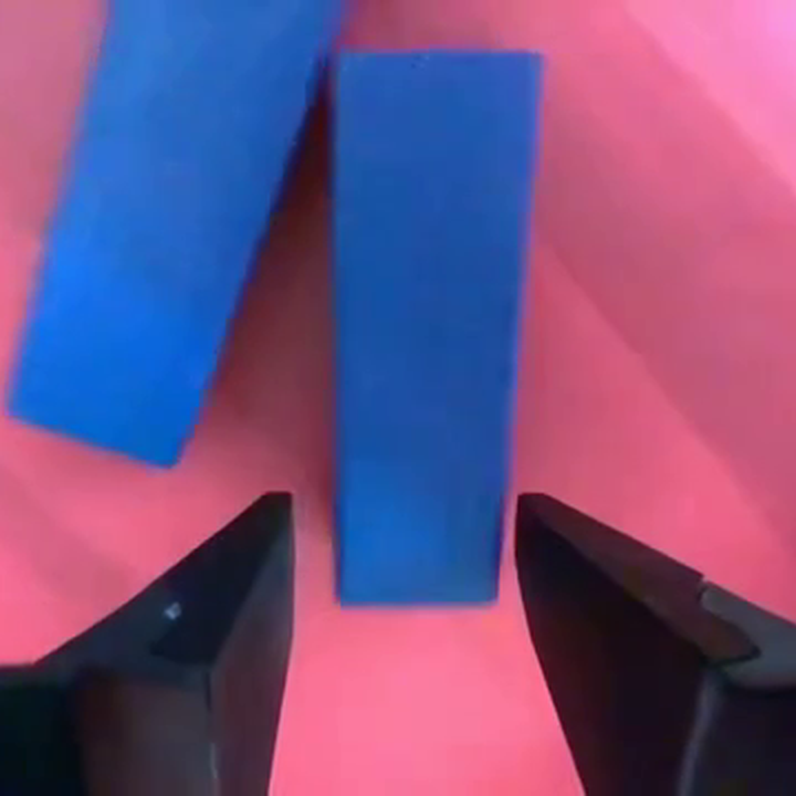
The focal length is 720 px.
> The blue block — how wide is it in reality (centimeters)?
About 2.4 centimetres.
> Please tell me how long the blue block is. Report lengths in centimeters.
About 7.4 centimetres.
